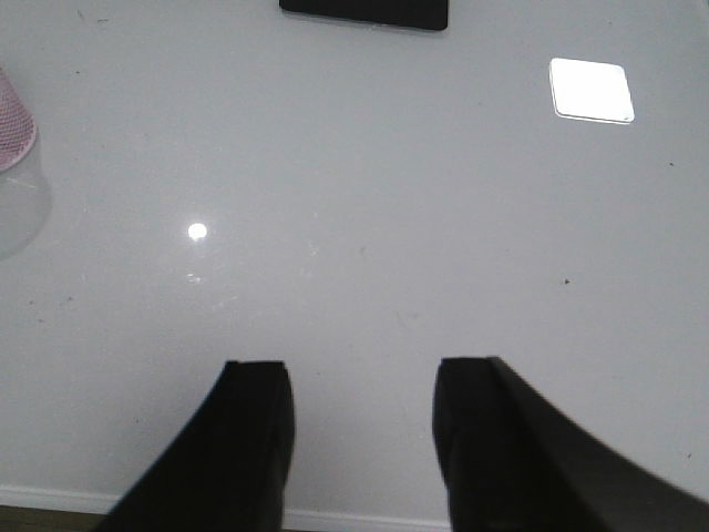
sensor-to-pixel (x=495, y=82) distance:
50 cm
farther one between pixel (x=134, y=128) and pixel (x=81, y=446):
pixel (x=134, y=128)
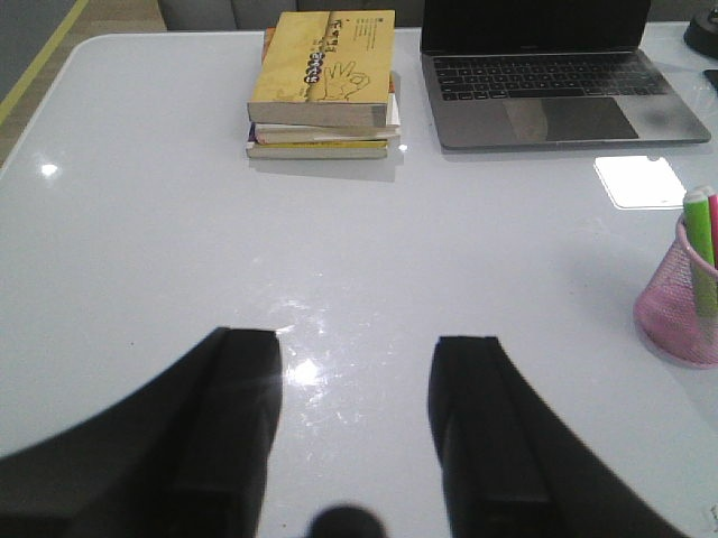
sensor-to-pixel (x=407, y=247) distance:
51 cm
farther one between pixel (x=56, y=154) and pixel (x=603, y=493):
pixel (x=56, y=154)
